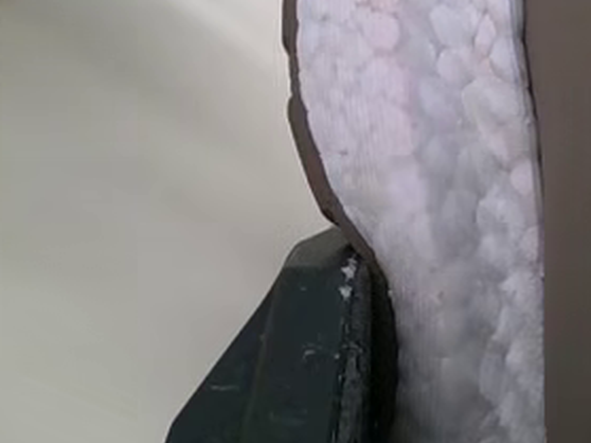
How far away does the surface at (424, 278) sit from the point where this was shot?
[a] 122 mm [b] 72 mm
[b] 72 mm
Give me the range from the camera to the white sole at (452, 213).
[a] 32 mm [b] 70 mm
[b] 70 mm
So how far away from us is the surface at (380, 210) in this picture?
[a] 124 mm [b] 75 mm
[b] 75 mm
